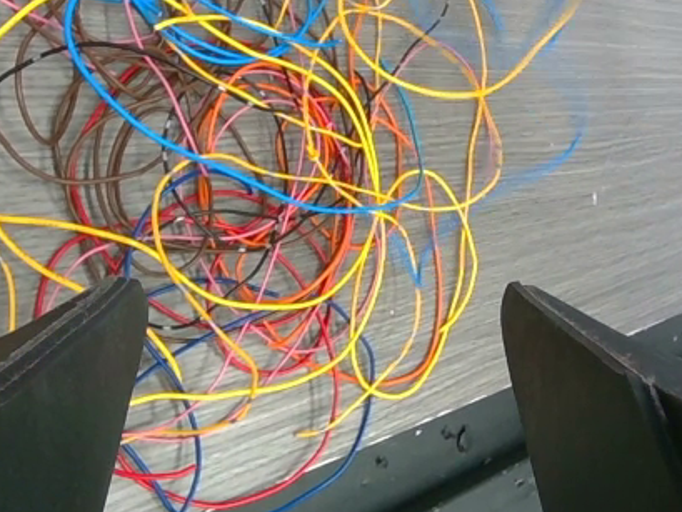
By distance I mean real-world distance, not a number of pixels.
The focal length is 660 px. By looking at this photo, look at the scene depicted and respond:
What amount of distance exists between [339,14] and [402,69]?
4.5 cm

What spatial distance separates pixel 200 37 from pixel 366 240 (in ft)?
0.364

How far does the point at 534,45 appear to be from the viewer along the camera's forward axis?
1.315ft

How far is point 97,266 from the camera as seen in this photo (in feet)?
0.769

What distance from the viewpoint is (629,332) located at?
448mm

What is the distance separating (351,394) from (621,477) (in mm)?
214

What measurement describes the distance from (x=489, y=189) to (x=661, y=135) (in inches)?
8.26

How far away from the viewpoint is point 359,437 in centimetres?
30.1

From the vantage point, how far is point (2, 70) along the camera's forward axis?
0.217 metres

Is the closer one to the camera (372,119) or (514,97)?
(372,119)

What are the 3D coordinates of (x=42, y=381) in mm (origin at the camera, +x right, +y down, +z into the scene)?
(-44, 18, 97)

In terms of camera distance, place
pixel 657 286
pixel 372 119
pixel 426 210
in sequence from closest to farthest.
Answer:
pixel 372 119
pixel 426 210
pixel 657 286

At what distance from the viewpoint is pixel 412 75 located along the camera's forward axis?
33.5cm

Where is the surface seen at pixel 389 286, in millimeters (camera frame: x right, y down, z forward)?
(23, 14, 318)

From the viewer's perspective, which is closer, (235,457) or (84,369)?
(84,369)

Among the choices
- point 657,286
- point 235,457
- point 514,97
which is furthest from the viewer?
point 657,286

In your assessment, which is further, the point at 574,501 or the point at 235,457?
the point at 235,457

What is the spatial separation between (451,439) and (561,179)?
174 millimetres

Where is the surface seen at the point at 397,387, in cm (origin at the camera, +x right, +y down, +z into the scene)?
(2.7, 6.3, 31.9)

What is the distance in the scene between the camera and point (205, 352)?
0.258 meters

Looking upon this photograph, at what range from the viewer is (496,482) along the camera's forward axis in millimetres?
358

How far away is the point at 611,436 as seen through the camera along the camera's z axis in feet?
0.309

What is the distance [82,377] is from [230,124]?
0.567 ft
